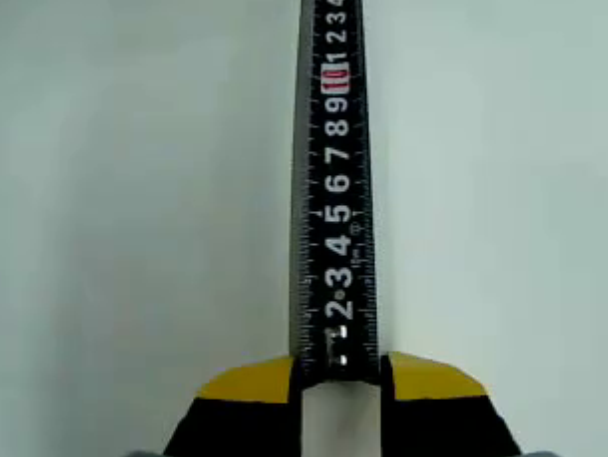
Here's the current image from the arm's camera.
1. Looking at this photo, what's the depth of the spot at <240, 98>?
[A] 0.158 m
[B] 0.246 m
A
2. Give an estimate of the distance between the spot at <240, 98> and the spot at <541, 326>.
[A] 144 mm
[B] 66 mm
A
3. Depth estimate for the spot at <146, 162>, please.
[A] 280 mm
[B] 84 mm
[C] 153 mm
C
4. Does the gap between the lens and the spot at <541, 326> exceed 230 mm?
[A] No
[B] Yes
A
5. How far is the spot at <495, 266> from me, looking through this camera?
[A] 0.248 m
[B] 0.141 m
B
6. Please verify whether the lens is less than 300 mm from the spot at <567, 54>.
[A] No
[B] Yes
B
